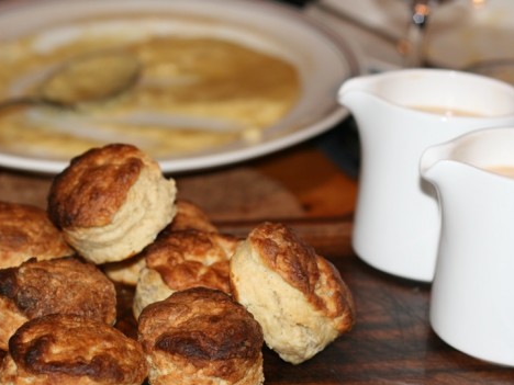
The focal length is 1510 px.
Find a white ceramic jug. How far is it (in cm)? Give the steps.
Pixel: (402, 146)
Edge pixels: (360, 256), (464, 74)
Size in pixels = √((464 − 360)² + (256 − 74)²) = 210 px
Real size ≈ 8.6 cm
Distance from the camera = focal length × real size / size in pixels = 1510 × 8.6 / 210 = 61.8 cm
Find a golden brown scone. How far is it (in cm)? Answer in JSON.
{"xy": [67, 378], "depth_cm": 50.1}
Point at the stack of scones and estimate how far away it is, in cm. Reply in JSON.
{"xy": [169, 302], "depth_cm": 53.8}
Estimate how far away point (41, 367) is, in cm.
50.2
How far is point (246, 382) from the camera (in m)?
0.525
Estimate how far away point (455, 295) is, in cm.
57.1
